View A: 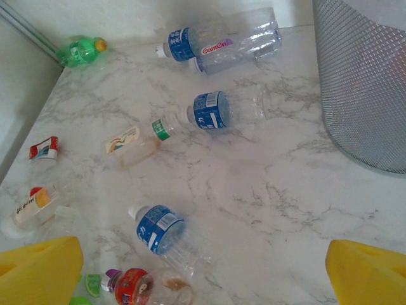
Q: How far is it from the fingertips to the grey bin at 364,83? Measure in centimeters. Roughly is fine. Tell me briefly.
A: Estimated at 21 centimetres.
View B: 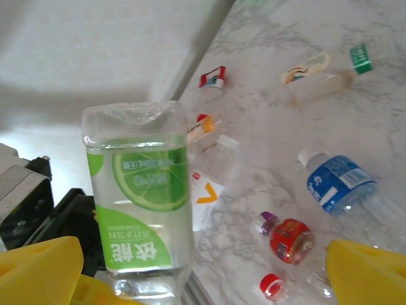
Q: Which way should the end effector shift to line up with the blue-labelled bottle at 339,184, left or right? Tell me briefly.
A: The blue-labelled bottle at 339,184? right.
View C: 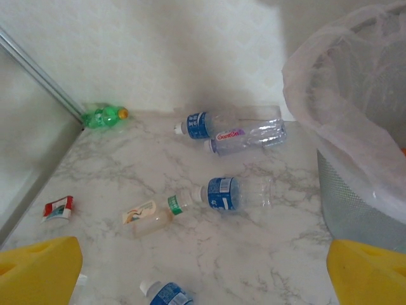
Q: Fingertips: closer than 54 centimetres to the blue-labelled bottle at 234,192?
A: Yes.
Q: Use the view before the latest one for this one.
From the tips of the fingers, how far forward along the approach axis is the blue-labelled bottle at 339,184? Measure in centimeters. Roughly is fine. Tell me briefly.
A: The blue-labelled bottle at 339,184 is 17 centimetres ahead.
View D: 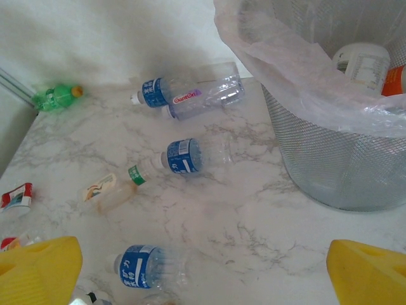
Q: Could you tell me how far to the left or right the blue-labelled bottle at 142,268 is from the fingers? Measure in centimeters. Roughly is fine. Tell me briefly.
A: About 9 centimetres left, I think.
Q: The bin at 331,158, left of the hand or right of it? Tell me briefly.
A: Going by the photo, right.
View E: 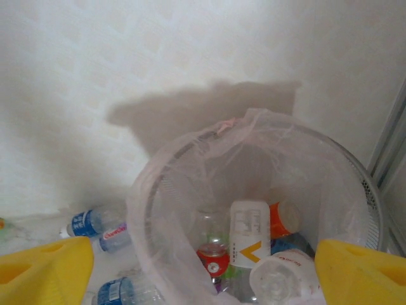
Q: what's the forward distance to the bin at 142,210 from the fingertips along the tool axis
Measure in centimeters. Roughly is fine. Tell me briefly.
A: Looks like 18 centimetres.
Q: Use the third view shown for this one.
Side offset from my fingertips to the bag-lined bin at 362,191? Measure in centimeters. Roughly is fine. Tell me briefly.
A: Just about 12 centimetres right.
